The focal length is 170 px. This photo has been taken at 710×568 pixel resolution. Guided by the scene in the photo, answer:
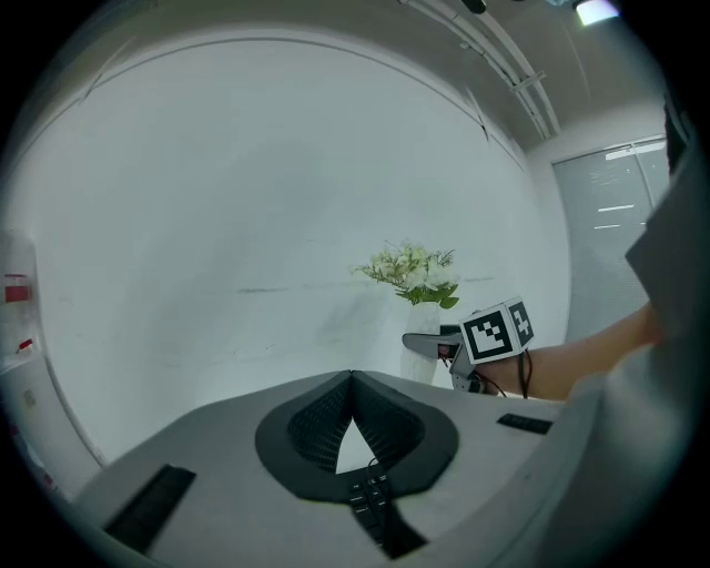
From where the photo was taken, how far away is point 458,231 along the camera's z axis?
0.590 meters

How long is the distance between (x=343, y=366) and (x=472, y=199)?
872mm

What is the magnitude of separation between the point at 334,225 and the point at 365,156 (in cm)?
26.0

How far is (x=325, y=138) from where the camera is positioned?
0.399 metres

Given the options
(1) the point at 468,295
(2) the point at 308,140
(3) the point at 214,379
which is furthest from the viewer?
(1) the point at 468,295

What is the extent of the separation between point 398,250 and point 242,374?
0.528 m

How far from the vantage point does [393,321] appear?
47.2 cm

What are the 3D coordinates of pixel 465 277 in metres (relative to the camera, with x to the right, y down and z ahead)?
(0.437, -0.022, 0.600)

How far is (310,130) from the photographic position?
1.251 feet

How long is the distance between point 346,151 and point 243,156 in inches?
11.37

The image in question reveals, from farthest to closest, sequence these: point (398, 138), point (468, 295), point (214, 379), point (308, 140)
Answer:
point (468, 295)
point (398, 138)
point (308, 140)
point (214, 379)

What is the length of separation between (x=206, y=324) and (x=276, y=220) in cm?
29.2

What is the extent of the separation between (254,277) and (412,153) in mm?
665

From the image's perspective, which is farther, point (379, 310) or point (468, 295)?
point (468, 295)

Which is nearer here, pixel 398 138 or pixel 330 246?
pixel 330 246

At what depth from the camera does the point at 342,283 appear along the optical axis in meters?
0.418

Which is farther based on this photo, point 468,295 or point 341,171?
point 468,295

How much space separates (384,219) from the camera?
0.465 meters

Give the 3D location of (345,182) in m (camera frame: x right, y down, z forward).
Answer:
(-0.029, -0.280, 0.422)

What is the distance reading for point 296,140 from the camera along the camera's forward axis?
36.9 centimetres

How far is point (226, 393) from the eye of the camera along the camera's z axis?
0.304 m

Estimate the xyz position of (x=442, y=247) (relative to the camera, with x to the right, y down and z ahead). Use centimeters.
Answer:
(30.5, -12.6, 55.0)

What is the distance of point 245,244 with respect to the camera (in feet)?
1.100
